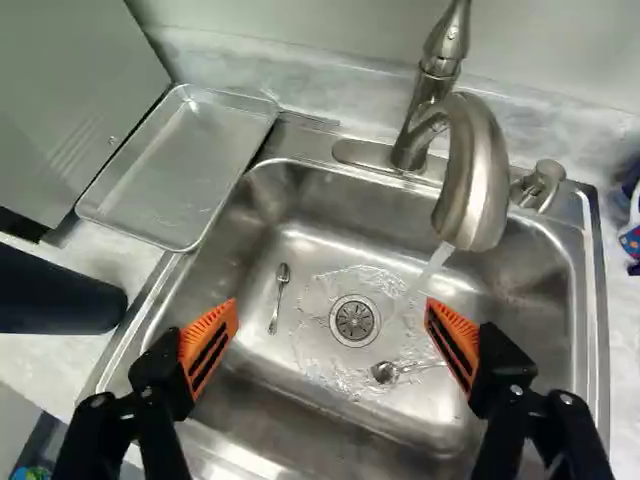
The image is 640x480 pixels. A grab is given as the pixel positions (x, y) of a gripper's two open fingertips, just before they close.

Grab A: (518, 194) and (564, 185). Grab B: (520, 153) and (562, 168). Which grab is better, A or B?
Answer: A

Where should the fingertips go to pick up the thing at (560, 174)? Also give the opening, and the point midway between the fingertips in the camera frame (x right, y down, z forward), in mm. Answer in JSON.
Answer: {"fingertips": [[514, 178], [559, 194]], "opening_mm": 65, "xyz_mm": [307, -96, 347]}

